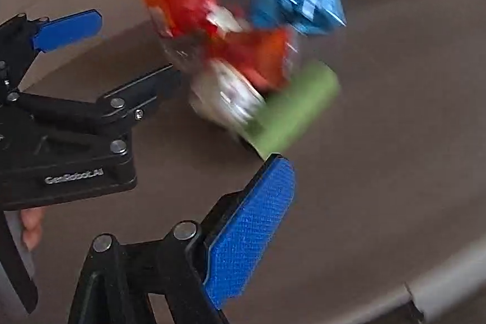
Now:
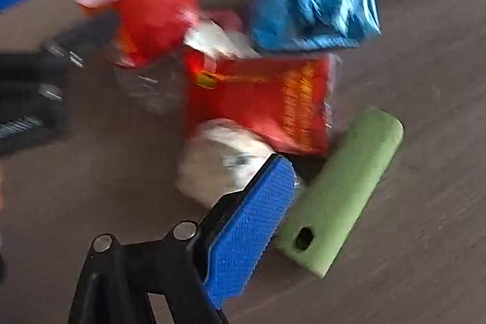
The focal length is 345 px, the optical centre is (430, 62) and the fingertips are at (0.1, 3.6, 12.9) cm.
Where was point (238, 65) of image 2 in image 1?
[238, 35]
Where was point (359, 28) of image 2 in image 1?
[325, 20]
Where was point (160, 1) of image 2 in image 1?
out of view
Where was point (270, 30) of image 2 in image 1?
[264, 18]
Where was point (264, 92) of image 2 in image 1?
[251, 49]
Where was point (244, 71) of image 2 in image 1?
[242, 38]
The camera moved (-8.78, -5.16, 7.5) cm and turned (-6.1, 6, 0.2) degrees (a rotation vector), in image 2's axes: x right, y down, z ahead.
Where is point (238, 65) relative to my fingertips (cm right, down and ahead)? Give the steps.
Same point in image 1: (238, 35)
Lens distortion: too large to triangulate
Estimated depth: about 16.6 cm
Right of the camera: about -10.4 cm
Down from the camera: about 0.2 cm
Offset = (right, down, depth) - fingertips = (-10.4, 0.2, 16.6) - (0.1, 3.6, 12.9) = (-10.5, -3.4, 3.7) cm
Would the fingertips close on that exact spot? no
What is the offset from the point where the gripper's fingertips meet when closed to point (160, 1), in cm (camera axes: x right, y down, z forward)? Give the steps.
Same point in image 1: out of view, so can't triangulate
Estimated depth: about 15.0 cm
Right of the camera: about -15.4 cm
Down from the camera: about -3.5 cm
Offset = (right, down, depth) - fingertips = (-15.4, -3.5, 15.0) - (0.1, 3.6, 12.9) = (-15.5, -7.1, 2.1) cm
Would the fingertips close on that exact spot? no
